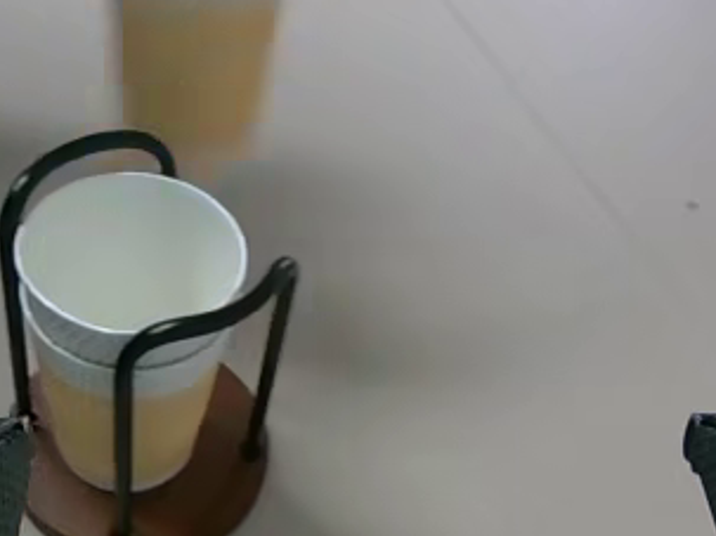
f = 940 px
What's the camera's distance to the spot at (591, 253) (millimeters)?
509
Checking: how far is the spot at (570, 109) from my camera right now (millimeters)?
605
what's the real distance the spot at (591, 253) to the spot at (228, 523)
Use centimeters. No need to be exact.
26
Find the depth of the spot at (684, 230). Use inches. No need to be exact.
21
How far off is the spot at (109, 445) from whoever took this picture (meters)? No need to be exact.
0.30
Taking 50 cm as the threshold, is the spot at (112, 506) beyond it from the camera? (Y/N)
N
